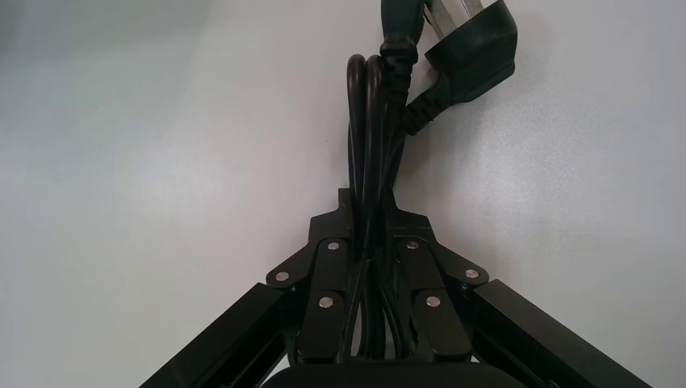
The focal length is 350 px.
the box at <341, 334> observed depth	No box visible.
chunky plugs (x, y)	<465, 48>
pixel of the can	Not visible.
